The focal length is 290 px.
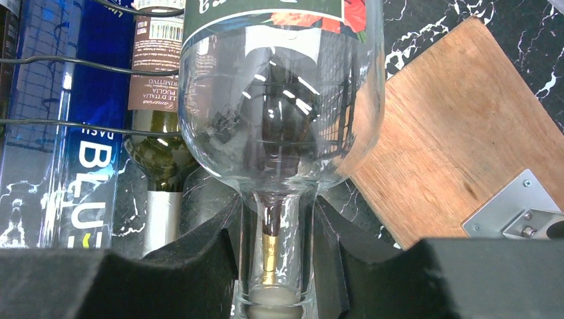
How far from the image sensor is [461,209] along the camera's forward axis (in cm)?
30.8

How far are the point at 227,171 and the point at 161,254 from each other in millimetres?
44

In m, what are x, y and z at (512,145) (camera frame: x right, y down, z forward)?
(0.253, -0.018, 0.314)

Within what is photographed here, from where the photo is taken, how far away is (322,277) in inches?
3.84

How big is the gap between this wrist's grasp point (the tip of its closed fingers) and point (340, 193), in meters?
0.176

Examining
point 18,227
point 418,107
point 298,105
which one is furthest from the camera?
point 418,107

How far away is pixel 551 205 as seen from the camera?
31.2 centimetres

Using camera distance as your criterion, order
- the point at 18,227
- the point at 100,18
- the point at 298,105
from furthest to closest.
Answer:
the point at 100,18 → the point at 18,227 → the point at 298,105

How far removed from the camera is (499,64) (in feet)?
1.033

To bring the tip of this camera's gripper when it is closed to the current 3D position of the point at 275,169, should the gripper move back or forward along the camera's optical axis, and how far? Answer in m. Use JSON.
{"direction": "back", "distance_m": 0.046}

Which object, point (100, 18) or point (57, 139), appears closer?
point (57, 139)

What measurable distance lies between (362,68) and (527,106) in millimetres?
324

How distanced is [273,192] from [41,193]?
0.202 metres

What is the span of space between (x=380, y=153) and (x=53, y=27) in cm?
30.6

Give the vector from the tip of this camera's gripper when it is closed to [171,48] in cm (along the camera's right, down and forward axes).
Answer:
(-8.2, -10.5, 6.7)

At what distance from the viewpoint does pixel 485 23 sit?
0.326 m

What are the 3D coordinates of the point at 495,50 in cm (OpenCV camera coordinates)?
(23.6, -12.4, 31.5)

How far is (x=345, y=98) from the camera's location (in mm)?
101

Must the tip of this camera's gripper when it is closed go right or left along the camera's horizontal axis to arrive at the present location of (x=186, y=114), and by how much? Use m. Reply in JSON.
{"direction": "left", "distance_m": 0.036}

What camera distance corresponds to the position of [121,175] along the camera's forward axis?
294 millimetres

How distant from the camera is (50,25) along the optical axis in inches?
8.72

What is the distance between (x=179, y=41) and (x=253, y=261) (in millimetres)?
179

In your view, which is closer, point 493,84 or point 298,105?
point 298,105

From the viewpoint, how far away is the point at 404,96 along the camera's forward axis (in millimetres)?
305

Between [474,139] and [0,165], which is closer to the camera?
[0,165]

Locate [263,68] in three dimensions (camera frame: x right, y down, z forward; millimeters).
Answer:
(-6, -31, 94)

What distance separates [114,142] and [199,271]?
23.5 cm
